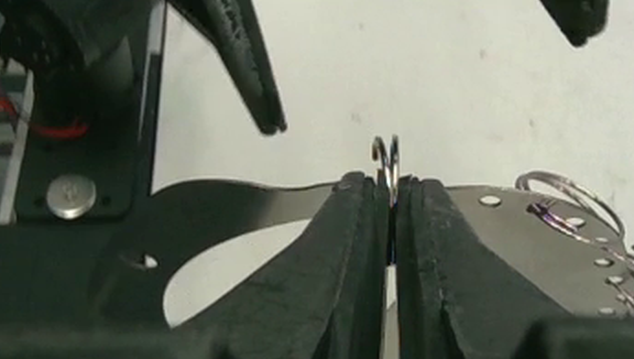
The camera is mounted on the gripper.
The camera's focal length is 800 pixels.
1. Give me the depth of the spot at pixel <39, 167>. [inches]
21.0 in
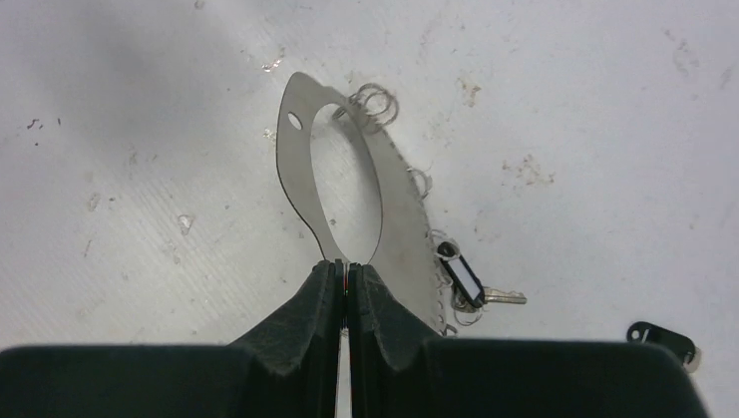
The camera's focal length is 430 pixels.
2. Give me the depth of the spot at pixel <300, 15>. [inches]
11.3 in
